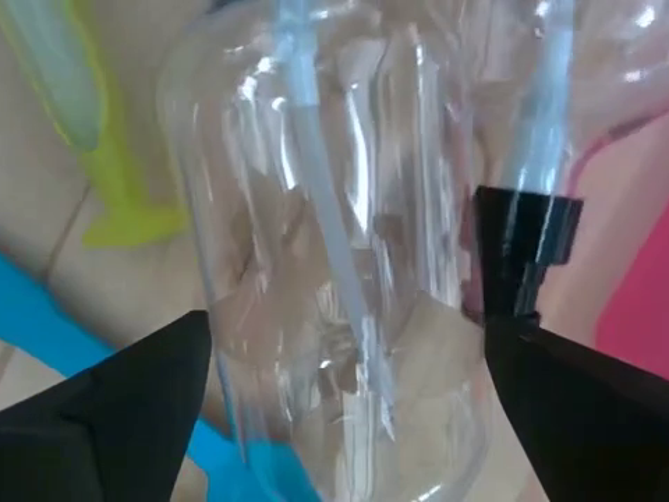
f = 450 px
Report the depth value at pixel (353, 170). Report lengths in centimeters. about 13.4 cm
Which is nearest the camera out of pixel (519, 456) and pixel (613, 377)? pixel (613, 377)
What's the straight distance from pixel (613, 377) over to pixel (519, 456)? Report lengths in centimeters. about 15.9 cm
